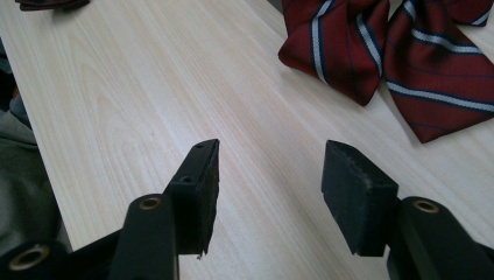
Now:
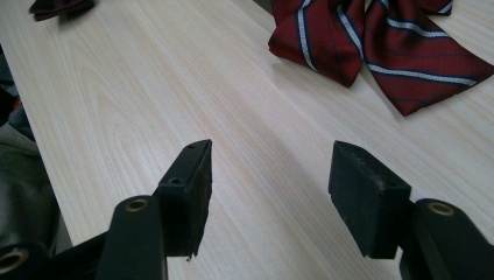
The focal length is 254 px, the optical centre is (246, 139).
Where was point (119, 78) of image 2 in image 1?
[120, 79]
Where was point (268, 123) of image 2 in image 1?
[274, 139]
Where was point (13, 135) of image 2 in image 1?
[13, 125]
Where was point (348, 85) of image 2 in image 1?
[364, 104]
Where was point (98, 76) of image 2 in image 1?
[98, 75]
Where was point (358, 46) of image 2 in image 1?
[377, 61]
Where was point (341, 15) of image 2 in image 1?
[361, 26]
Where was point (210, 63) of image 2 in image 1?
[215, 68]
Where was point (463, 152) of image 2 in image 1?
[483, 186]
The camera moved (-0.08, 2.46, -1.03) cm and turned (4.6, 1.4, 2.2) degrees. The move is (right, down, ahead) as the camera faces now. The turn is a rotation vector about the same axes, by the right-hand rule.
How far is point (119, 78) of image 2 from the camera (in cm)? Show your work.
Same point in image 1: (120, 79)
Lens distortion: small
With the camera's turn undone = (120, 79) rotated by (-4.6, -1.4, -2.2) degrees = (112, 105)
Disparity in y = 105 - 78 = 27 px
Pixels from centre = 105 - 139 = -34 px
Depth = (focal length * move down - pixels from centre * move ahead) / disparity = (254 * 2.46 - (-34) * (-1.03)) / 27 = (624.84 - 35.02) / 27 = 589.82 / 27 = 21.8 cm
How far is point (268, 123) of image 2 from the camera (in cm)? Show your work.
Same point in image 1: (274, 139)
Lens distortion: small
With the camera's turn undone = (274, 139) rotated by (-4.6, -1.4, -2.2) degrees = (268, 158)
Disparity in y = 158 - 123 = 35 px
Pixels from centre = 158 - 139 = 19 px
Depth = (focal length * move down - pixels from centre * move ahead) / disparity = (254 * 2.46 - 19 * (-1.03)) / 35 = (624.84 - (-19.57)) / 35 = 644.41 / 35 = 18.4 cm
